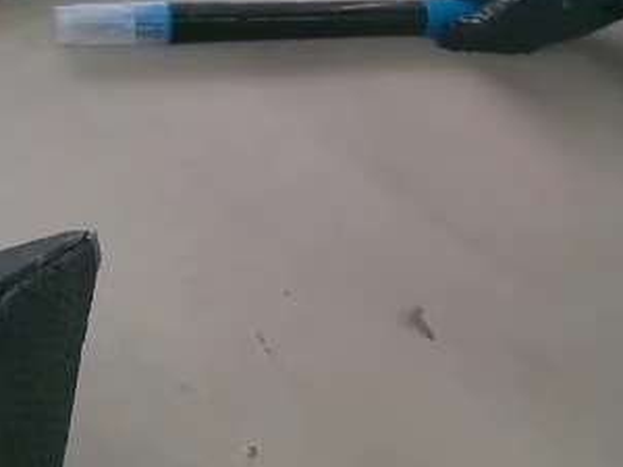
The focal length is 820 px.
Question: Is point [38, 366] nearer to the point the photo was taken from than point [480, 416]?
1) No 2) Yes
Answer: 2) Yes

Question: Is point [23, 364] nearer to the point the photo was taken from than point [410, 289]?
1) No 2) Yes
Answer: 2) Yes

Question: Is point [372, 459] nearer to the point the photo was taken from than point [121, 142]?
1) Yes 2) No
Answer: 1) Yes

